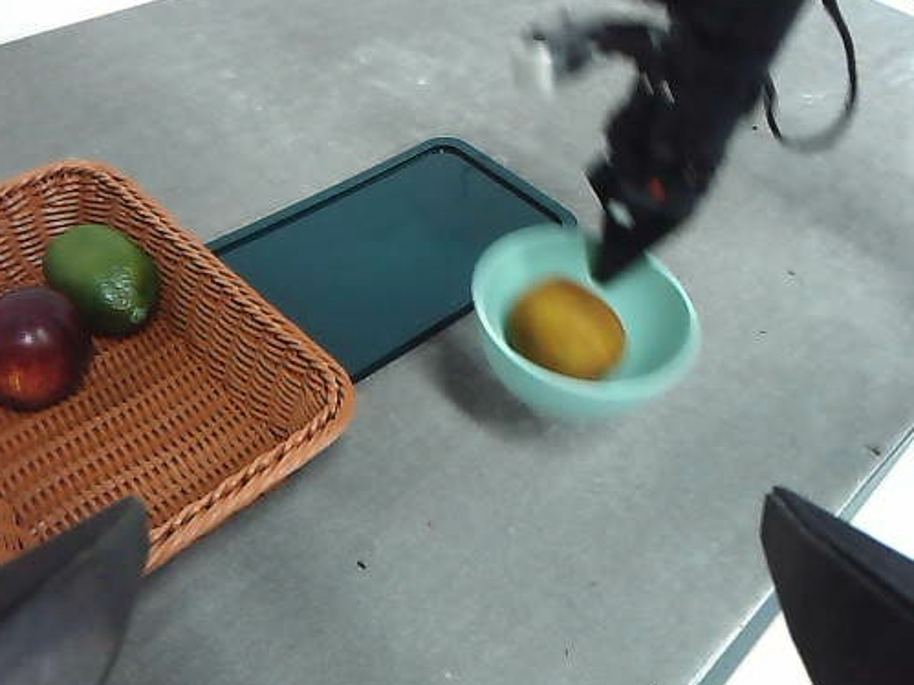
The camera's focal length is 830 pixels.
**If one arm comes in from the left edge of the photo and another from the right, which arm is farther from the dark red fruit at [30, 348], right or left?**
right

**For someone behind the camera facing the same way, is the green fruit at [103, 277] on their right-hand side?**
no

